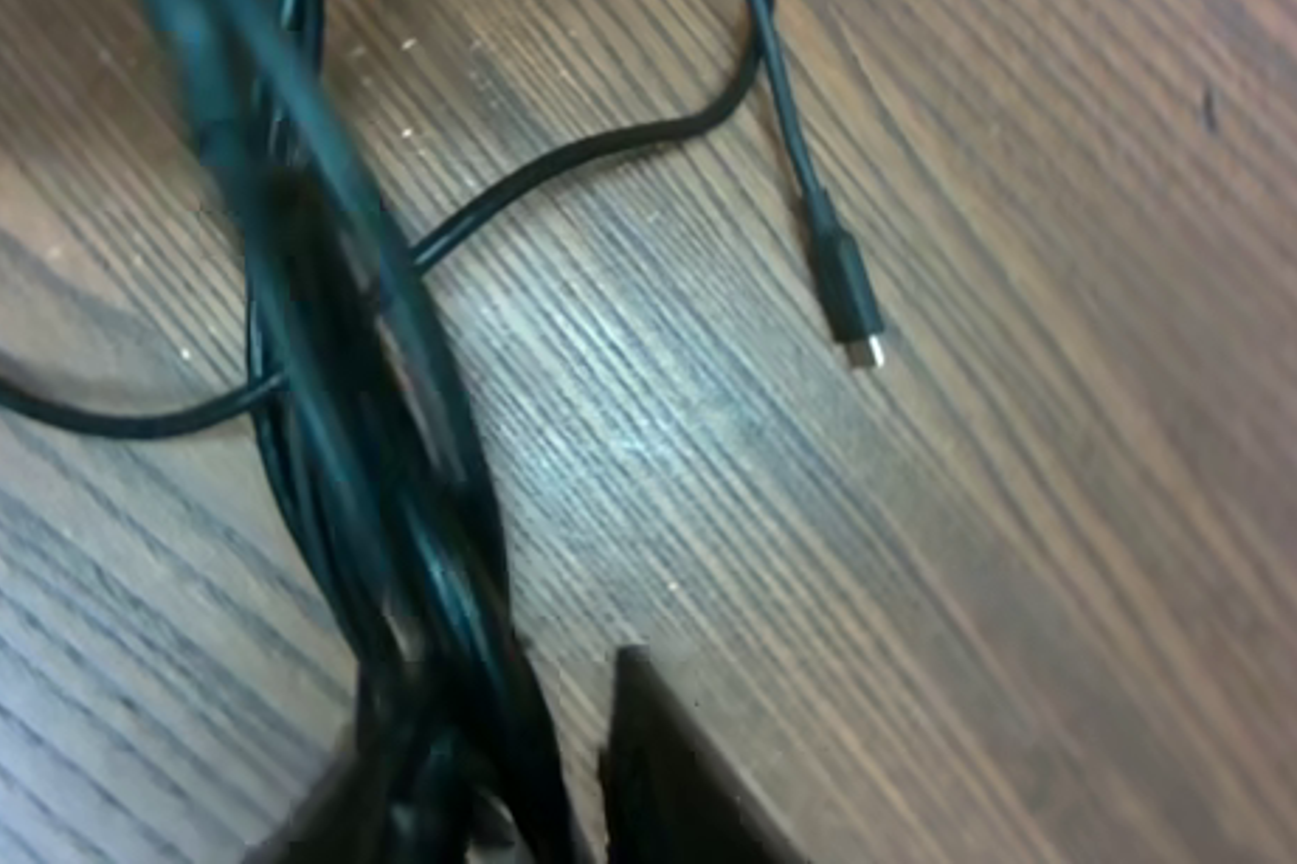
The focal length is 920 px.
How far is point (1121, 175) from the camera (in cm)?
22.2
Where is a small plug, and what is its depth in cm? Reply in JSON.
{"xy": [837, 263], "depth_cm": 20.6}
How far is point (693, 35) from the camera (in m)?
0.21
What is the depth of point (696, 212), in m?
0.20
